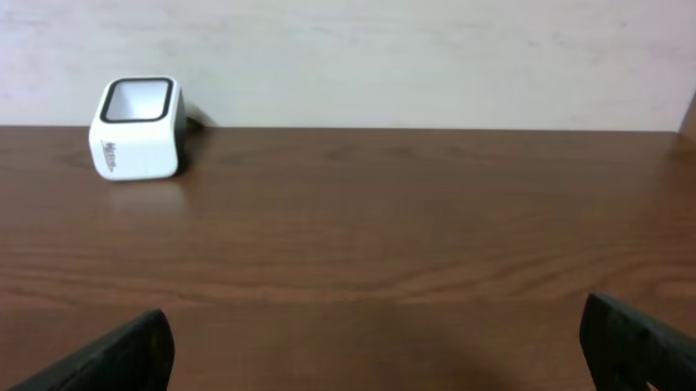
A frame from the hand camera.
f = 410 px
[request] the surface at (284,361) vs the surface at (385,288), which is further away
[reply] surface at (385,288)
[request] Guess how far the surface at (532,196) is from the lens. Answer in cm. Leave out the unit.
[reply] 45.8
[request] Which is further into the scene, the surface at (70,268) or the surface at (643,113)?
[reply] surface at (643,113)
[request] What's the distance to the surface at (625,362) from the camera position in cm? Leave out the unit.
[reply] 7.8
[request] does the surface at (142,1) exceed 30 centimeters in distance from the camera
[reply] Yep.
